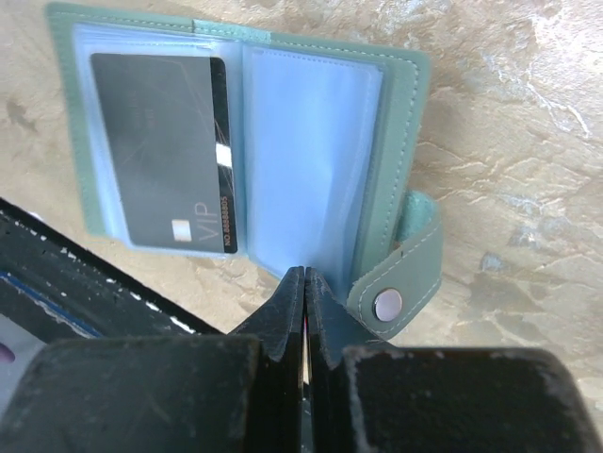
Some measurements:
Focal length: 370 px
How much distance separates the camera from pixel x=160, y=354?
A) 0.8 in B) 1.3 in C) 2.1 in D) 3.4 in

B)

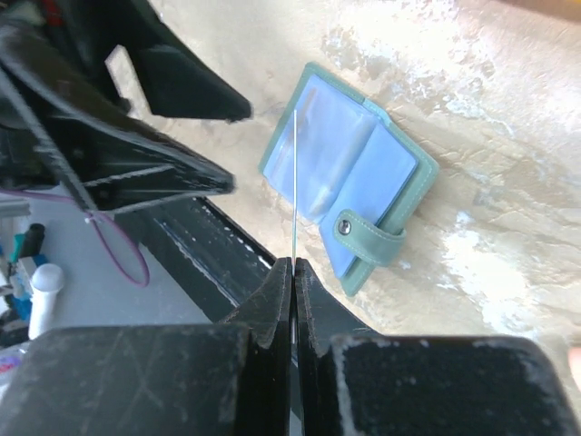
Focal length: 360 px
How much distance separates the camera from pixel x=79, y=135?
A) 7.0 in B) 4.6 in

A)

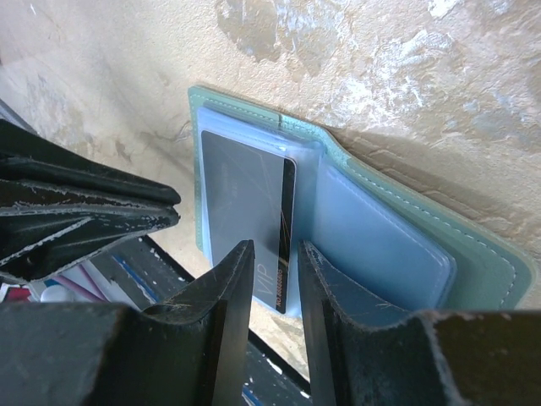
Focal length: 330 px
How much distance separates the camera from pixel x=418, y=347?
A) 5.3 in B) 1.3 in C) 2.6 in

B)

